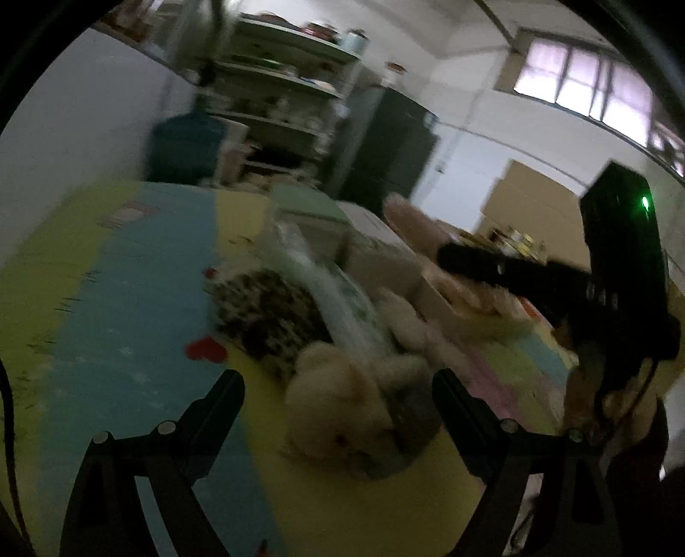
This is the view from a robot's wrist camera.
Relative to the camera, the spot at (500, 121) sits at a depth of 1.38 meters.
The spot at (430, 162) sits 2.02 meters from the camera.
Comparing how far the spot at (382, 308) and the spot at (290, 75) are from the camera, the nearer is the spot at (382, 308).
